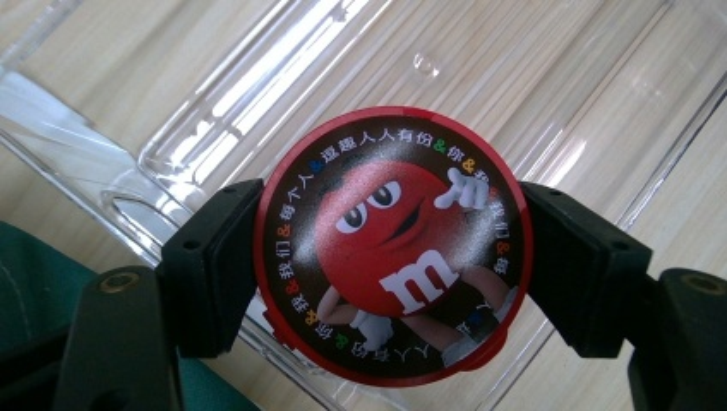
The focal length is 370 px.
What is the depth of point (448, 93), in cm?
18.7
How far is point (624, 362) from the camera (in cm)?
18.4
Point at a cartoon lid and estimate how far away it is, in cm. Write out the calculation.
Position in the image: (395, 235)
Edges: (392, 107), (392, 386)
Apparent span = 386 - 107 = 279 px
True span ≈ 6.5 cm
Depth = focal length * true span / apparent span = 370 * 6.5 / 279 = 8.6 cm
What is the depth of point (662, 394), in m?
0.063
